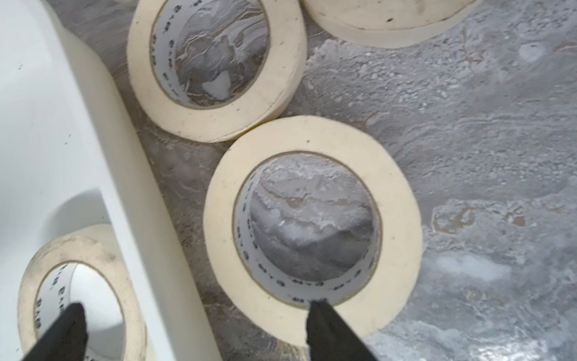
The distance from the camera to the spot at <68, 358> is 8 cm.
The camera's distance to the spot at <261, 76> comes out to 21 cm.
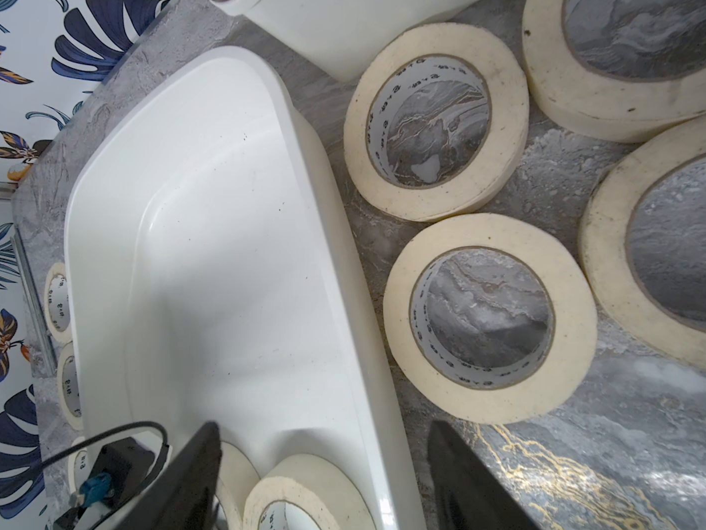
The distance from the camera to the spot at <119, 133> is 29 cm.
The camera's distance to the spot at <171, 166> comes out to 37 cm.
